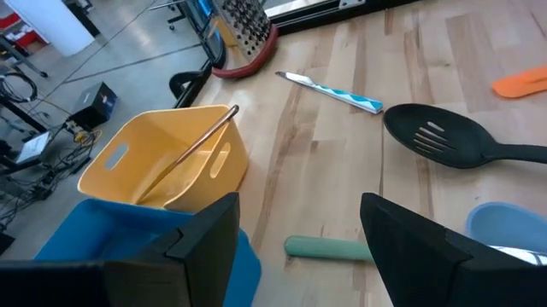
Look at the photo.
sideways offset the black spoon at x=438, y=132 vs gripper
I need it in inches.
6.2 in to the right.

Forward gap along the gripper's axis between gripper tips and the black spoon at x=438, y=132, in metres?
Approx. 0.179 m.

